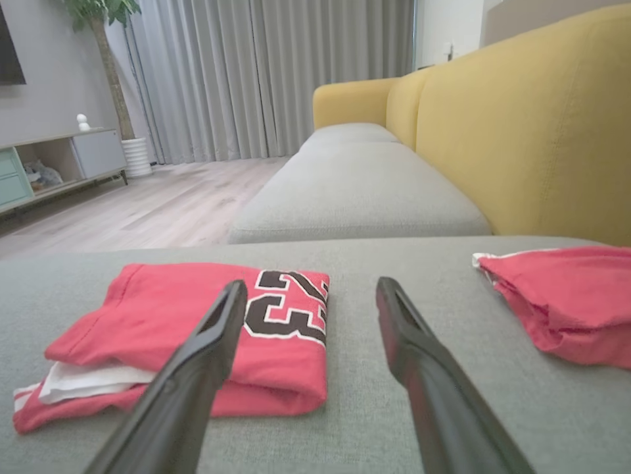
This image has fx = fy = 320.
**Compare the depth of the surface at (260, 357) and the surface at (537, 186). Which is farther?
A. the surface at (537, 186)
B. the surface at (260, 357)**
A. the surface at (537, 186)

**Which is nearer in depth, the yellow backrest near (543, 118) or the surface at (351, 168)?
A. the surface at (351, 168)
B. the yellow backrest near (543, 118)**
B. the yellow backrest near (543, 118)

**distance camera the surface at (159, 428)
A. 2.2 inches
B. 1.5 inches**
A. 2.2 inches

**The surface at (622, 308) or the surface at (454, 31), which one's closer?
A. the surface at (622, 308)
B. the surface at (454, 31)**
A. the surface at (622, 308)

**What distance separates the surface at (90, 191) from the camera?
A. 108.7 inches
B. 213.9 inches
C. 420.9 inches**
A. 108.7 inches

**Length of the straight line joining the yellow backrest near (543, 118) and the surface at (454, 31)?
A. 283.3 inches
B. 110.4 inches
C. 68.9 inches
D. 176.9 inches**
C. 68.9 inches

